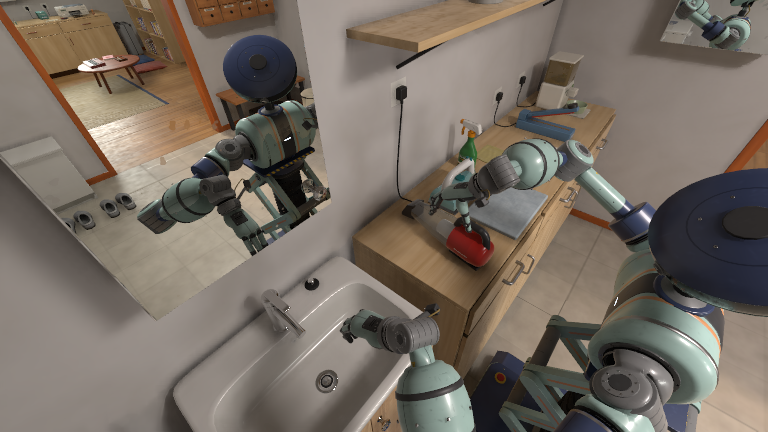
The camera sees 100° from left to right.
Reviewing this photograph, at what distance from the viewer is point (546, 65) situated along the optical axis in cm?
208.8

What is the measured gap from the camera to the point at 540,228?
4.463ft

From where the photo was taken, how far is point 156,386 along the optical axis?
2.660 ft

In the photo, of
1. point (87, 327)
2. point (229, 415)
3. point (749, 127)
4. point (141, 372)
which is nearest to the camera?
point (87, 327)

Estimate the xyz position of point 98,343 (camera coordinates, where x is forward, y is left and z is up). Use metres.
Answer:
(0.655, 0.579, -0.259)

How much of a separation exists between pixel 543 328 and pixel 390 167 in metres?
1.338

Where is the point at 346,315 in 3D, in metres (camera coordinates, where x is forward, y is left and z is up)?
(1.103, 0.128, -0.340)

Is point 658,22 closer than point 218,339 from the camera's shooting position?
No

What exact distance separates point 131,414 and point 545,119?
6.998 ft

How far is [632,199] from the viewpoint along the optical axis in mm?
2172

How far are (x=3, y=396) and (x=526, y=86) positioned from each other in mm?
2394

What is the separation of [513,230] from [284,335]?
0.839 meters

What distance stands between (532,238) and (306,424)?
1023 millimetres

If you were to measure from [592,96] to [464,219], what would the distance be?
1.758 meters

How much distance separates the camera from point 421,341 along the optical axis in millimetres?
544

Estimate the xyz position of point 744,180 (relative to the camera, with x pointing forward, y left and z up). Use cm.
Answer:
(56.9, -63.6, 6.3)

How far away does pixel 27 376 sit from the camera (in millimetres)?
582

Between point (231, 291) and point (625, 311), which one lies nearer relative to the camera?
point (625, 311)

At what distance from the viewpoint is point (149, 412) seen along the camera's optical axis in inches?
32.62

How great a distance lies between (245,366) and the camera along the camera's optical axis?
33.95 inches

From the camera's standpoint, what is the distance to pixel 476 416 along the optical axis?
132.8 centimetres

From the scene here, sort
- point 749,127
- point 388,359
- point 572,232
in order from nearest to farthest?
point 388,359
point 749,127
point 572,232

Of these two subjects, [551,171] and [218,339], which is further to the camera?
[218,339]
